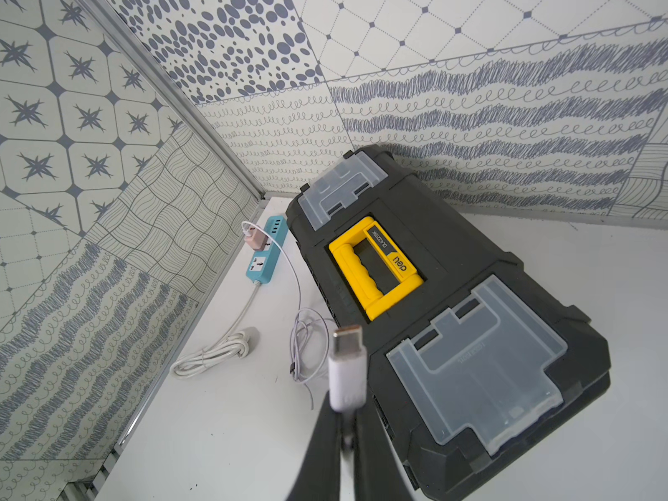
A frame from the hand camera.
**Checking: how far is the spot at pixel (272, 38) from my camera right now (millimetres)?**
Estimated at 435 millimetres.

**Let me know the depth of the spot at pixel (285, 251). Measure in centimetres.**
It's 67.9 centimetres away.

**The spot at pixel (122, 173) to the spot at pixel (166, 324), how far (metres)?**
0.337 metres or so.

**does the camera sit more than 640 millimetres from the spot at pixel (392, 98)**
no

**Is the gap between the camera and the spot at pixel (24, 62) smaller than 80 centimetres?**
yes

